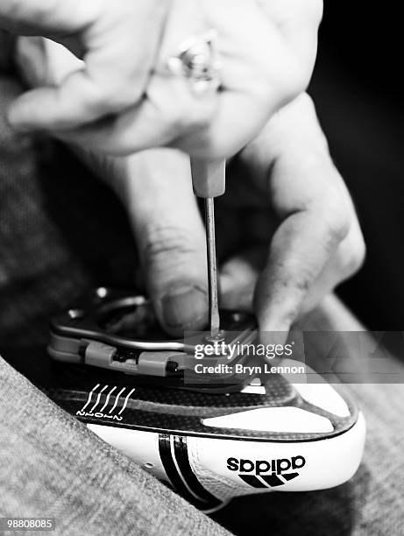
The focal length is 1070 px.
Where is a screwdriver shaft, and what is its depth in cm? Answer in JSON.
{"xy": [212, 269], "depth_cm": 45.3}
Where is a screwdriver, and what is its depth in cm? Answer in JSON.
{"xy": [209, 191], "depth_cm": 41.3}
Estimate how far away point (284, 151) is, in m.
0.54
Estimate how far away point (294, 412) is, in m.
0.46
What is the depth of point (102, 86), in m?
0.37
